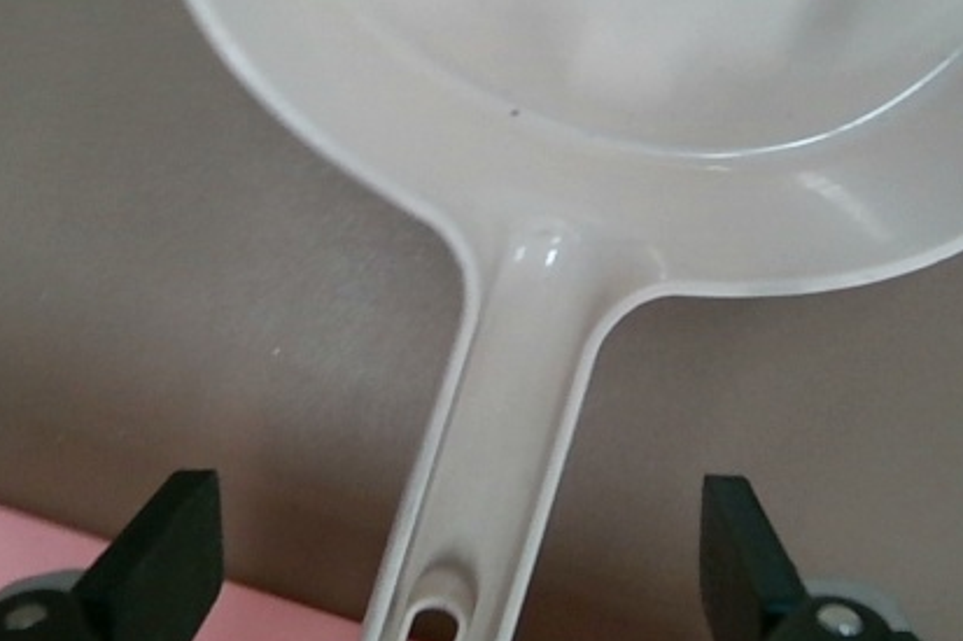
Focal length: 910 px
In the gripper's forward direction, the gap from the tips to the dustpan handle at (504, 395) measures 3.2 centimetres.
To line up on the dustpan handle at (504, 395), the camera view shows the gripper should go up.
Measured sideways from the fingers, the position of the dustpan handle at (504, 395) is 0.8 centimetres to the right.
